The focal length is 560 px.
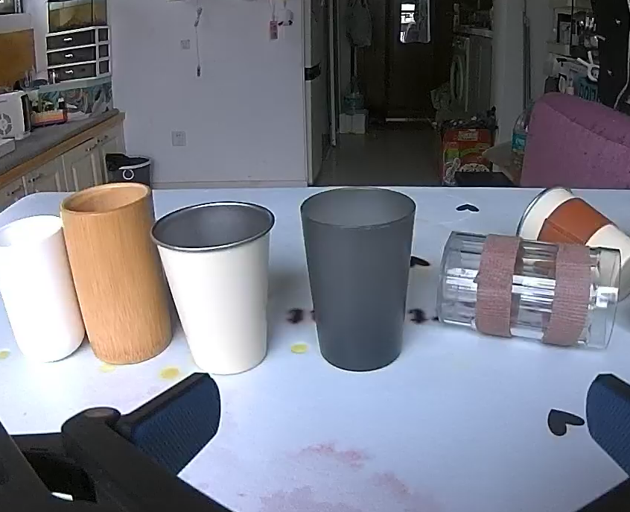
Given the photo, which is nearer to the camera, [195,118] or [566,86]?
[566,86]

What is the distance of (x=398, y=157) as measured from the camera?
135.06 inches

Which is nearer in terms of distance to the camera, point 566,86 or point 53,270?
point 53,270

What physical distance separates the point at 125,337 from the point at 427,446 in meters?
0.212

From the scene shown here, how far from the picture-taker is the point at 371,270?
0.323m

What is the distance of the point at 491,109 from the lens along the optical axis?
2879 mm

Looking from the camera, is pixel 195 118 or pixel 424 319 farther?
pixel 195 118

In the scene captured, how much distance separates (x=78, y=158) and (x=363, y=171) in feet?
5.211

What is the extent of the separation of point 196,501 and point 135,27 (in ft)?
9.865

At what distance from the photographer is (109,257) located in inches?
13.42

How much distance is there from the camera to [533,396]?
12.54 inches

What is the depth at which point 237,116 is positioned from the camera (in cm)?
280.4

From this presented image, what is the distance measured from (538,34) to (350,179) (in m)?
1.260

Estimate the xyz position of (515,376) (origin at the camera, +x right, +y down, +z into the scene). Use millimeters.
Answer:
(129, 79, 338)

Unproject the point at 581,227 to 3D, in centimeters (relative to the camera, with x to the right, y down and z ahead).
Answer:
(21.3, -2.3, 41.0)

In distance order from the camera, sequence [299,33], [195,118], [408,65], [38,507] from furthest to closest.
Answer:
1. [408,65]
2. [195,118]
3. [299,33]
4. [38,507]

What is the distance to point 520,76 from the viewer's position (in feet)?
8.108

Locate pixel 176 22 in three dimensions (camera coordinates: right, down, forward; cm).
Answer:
(-74.4, -118.1, 262.5)

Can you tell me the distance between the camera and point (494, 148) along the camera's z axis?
8.965 ft

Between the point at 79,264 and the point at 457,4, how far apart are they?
438.1 centimetres

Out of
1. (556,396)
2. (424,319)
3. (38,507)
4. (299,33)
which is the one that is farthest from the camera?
(299,33)

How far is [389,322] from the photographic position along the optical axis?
347 mm

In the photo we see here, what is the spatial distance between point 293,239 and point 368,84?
399.6cm
